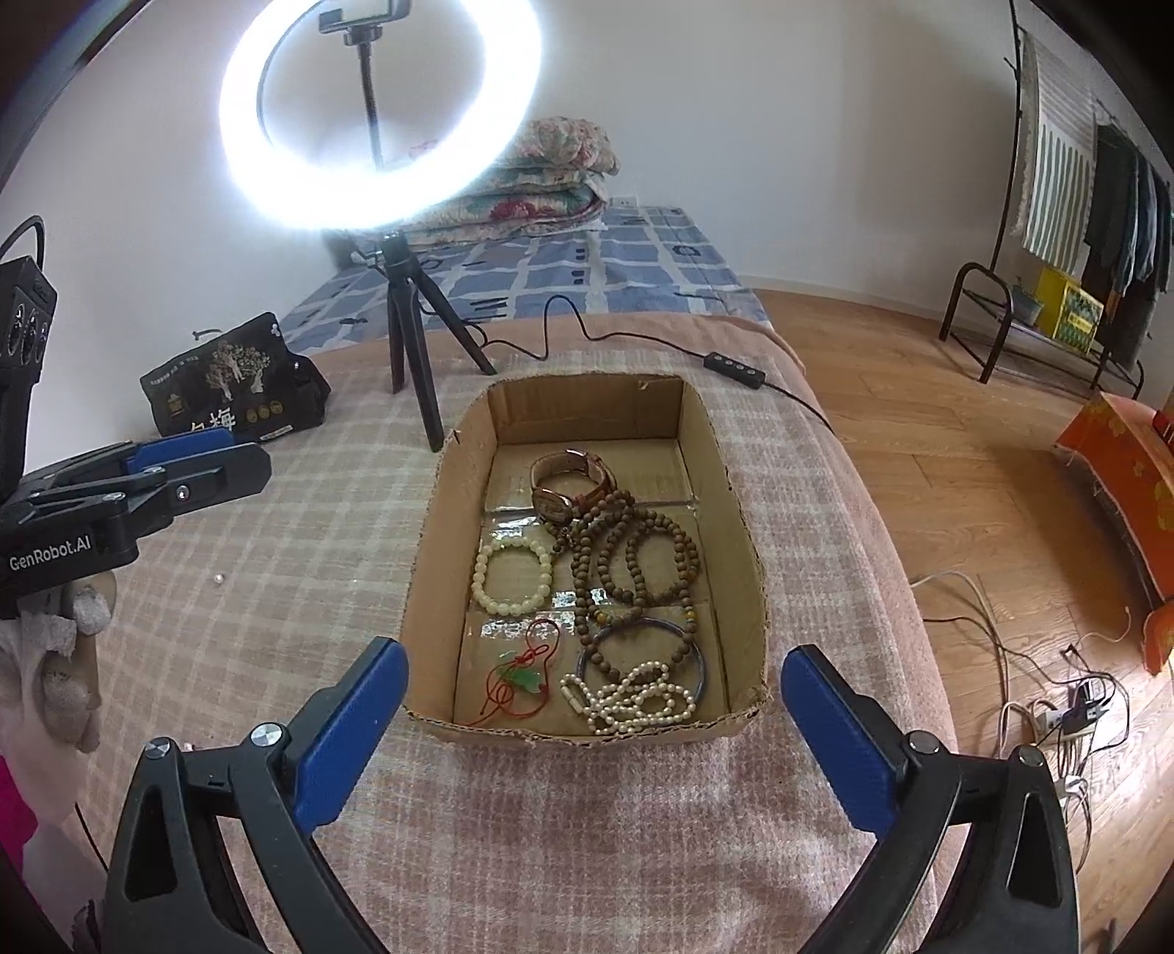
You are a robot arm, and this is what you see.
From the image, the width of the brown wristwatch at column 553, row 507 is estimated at 5.9 cm.
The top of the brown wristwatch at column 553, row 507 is 3.0 cm above the bed.
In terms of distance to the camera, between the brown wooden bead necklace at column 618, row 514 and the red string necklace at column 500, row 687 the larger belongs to the brown wooden bead necklace.
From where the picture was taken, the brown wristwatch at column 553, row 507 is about 30.7 cm away.
